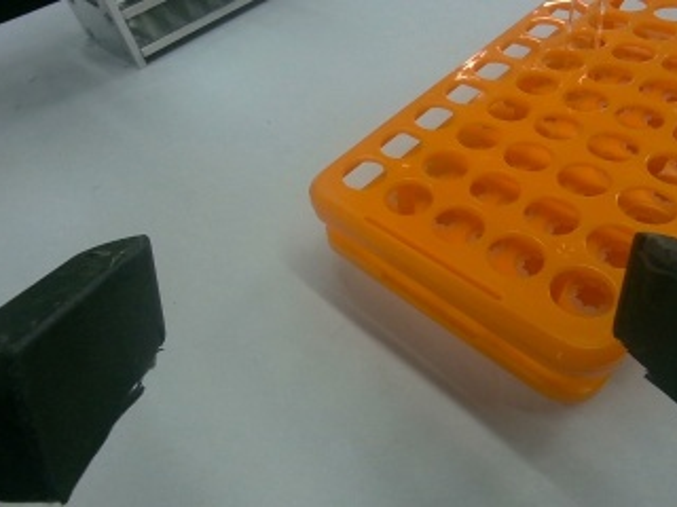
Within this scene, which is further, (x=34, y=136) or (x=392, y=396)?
(x=34, y=136)

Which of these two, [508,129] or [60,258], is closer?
[508,129]

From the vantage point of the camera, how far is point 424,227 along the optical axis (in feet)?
0.52

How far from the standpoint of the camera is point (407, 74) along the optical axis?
1.022 ft

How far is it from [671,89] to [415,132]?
11.1cm

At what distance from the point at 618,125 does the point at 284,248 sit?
0.508 feet

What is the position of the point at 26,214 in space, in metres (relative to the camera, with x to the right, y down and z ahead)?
(-0.185, -0.023, 0.278)

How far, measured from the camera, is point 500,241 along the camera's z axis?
0.501ft

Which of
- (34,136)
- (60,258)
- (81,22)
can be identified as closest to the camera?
(60,258)

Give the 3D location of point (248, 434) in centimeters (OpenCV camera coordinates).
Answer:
(-3.4, 6.8, 17.3)

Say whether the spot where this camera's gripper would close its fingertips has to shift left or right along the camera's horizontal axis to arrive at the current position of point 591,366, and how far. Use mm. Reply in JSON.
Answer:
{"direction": "right", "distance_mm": 57}

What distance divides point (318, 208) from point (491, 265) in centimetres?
7.0

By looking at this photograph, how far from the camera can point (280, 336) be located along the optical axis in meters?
0.20

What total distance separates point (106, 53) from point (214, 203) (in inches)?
9.39

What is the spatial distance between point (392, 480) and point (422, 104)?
0.15 meters

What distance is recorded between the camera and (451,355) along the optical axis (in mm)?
180

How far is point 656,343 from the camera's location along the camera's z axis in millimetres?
74

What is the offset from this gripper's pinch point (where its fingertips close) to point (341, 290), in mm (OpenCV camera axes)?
(-11, 10, 96)

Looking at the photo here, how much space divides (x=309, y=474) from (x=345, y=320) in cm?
6.3

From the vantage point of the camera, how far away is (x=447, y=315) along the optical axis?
0.17 metres

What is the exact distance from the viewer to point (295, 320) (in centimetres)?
20.2

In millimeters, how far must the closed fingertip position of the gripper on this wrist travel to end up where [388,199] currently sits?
66

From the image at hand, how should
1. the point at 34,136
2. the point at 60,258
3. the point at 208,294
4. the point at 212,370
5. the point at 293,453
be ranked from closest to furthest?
the point at 293,453 → the point at 212,370 → the point at 208,294 → the point at 60,258 → the point at 34,136

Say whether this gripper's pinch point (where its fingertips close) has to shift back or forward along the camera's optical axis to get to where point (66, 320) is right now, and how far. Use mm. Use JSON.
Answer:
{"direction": "back", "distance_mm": 49}

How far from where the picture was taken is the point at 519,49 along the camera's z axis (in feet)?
0.77

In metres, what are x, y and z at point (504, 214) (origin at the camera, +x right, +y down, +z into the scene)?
(0.058, -0.014, 0.157)
